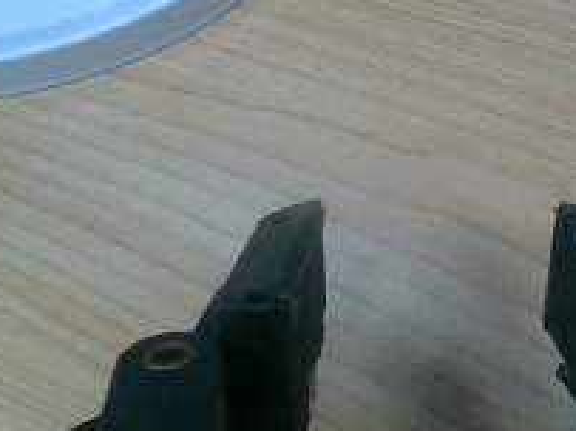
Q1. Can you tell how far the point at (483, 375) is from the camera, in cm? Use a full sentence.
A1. The camera sees the point at (483, 375) at a depth of 12.5 cm.

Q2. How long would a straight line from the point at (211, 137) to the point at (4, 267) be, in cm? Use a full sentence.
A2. The estimated distance from the point at (4, 267) to the point at (211, 137) is 5.8 cm.

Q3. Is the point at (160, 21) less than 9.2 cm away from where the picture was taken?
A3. No.

